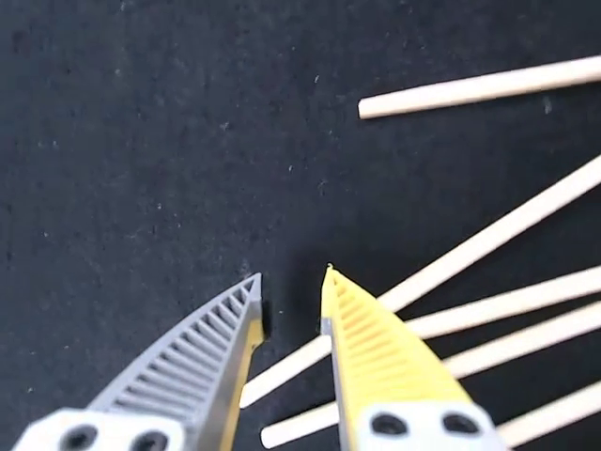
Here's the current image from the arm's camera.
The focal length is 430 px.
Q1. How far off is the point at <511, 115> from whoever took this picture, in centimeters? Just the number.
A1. 12.2

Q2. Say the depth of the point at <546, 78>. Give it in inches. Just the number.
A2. 4.6

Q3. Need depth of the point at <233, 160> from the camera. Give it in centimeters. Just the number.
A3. 13.7

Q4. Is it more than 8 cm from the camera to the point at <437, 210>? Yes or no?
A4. yes

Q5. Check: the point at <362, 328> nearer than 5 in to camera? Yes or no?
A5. yes

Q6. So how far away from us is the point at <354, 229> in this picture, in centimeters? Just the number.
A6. 13.0

